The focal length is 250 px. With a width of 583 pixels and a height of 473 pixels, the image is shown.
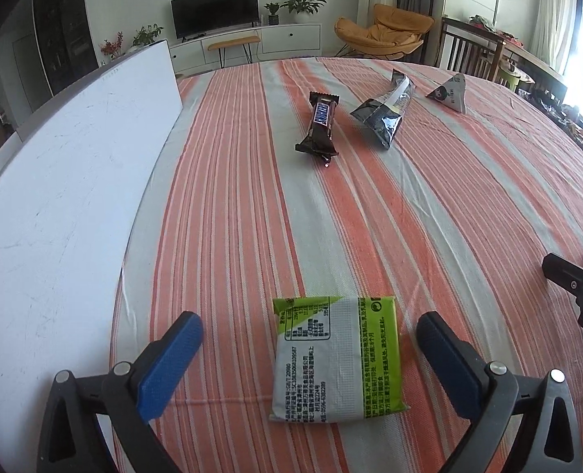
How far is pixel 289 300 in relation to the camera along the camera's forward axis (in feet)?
0.354

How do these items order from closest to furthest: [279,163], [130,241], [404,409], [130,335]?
[404,409] < [130,335] < [130,241] < [279,163]

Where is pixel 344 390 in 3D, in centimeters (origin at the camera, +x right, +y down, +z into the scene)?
(2.0, 6.0, 8.3)

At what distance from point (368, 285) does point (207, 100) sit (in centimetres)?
30.2

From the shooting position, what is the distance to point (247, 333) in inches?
4.38

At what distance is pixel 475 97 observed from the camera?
312mm

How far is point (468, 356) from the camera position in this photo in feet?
0.209

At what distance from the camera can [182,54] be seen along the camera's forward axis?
1880 mm

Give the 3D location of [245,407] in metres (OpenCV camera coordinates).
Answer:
(-0.021, 0.074, 0.090)

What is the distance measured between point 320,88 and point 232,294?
0.920 ft

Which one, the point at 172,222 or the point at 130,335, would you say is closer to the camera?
the point at 130,335

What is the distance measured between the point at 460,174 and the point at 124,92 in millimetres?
279

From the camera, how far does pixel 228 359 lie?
10.4 centimetres

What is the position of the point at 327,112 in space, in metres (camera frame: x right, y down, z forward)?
(0.030, -0.109, 0.201)

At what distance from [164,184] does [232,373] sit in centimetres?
15.2

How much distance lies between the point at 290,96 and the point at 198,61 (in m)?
2.546

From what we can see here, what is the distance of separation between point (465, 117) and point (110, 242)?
1.295 feet

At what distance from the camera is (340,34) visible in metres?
1.422

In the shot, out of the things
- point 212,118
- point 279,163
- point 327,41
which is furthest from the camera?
point 327,41

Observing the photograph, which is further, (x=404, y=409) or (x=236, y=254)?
(x=236, y=254)

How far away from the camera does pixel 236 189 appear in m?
0.171

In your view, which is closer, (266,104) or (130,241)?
(130,241)

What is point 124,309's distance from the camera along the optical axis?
120 mm
